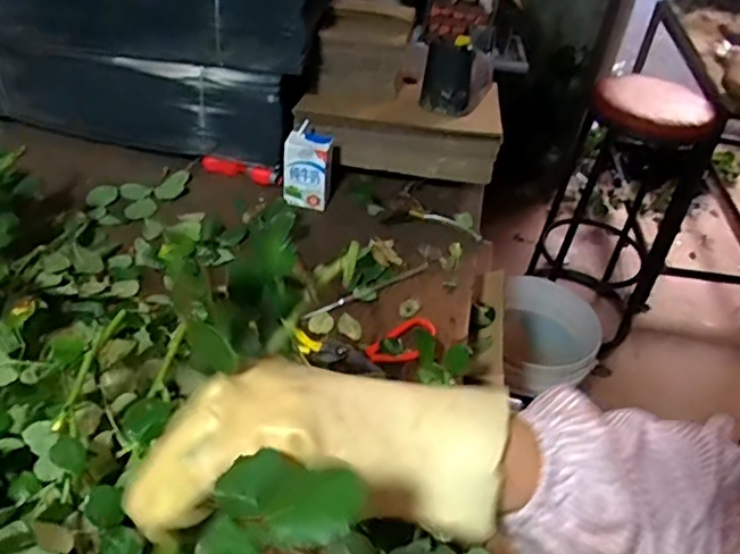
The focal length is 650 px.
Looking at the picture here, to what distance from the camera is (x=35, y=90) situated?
102.5 cm

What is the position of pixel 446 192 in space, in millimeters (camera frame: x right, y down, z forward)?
(123, -136, 1042)

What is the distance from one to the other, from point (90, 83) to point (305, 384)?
2.729 ft

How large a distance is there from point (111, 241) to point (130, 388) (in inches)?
14.31

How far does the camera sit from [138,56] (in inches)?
37.27

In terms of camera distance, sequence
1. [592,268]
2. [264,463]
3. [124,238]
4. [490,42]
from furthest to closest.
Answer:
[592,268], [490,42], [124,238], [264,463]

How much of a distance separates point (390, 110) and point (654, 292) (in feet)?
4.840

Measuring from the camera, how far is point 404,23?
101.6 cm

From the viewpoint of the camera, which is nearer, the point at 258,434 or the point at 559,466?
the point at 258,434

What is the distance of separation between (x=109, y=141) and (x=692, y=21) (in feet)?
6.314

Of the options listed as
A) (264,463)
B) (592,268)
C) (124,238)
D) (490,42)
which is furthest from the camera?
(592,268)

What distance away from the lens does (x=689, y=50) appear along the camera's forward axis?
217.2 centimetres

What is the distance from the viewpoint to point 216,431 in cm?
30.9

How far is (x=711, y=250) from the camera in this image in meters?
2.423

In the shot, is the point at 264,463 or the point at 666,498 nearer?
the point at 264,463

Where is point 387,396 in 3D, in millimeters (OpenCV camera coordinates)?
(9, 65, 352)

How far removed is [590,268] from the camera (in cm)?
232.7

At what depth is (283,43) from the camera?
3.032 feet

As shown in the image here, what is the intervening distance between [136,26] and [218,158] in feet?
0.716

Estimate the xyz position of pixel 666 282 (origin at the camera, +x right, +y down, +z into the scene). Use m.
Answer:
(1.001, 0.017, 2.185)

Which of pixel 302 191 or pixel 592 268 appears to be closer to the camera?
pixel 302 191

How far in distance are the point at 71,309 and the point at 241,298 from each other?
421mm

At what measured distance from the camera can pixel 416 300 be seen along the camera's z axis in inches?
34.35
